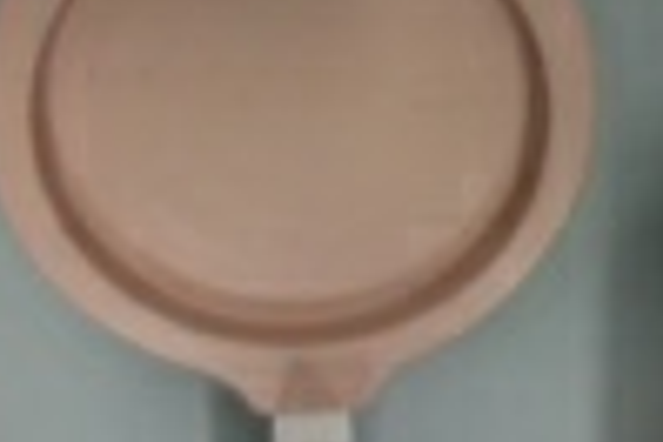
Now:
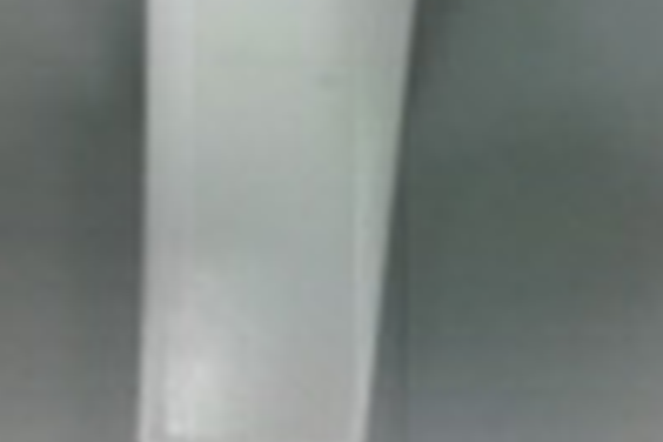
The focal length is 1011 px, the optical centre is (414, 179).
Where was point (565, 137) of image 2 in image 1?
out of view
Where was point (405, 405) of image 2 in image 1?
out of view
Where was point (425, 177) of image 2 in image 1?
out of view
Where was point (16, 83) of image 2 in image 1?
out of view
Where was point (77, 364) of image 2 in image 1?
out of view
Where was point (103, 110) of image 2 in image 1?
out of view
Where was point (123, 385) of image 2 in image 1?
out of view
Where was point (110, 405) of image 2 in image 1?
out of view
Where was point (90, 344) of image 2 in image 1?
out of view
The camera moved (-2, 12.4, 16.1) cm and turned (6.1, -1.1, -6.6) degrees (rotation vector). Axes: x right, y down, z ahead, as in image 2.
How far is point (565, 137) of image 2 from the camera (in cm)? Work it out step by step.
Same point in image 1: out of view, so can't triangulate
Depth by eye ≈ 12.5 cm
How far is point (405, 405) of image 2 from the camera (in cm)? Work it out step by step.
Same point in image 1: out of view, so can't triangulate
Depth by eye ≈ 13.5 cm
